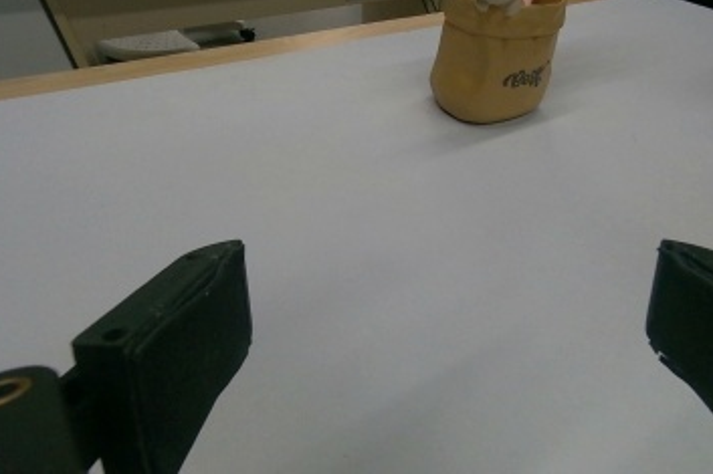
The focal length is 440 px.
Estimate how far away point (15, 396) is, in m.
0.053
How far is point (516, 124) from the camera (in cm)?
31.2
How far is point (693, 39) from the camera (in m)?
0.456
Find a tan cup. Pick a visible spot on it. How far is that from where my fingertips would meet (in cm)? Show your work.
Where the fingertips would meet: pixel (437, 260), depth ≈ 11.4 cm
Tan cup: pixel (489, 75), depth ≈ 28.1 cm
Ahead = object depth − fingertip depth = 28.1 − 11.4 = 16.7 cm
Right of the fingertips ≈ 4.8 cm
Down from the fingertips ≈ -10.8 cm
Straight-line distance = √(ahead² + right² + down²) = √(16.7² + 4.8² + (-10.8)²) = 20.5 cm
